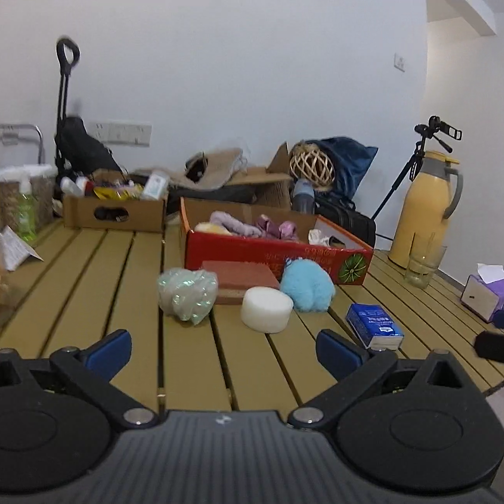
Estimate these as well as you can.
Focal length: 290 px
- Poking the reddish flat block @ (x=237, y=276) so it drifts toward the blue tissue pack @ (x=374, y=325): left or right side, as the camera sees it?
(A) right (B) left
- B
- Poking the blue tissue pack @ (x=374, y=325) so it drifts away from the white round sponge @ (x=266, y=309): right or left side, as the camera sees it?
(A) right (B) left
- B
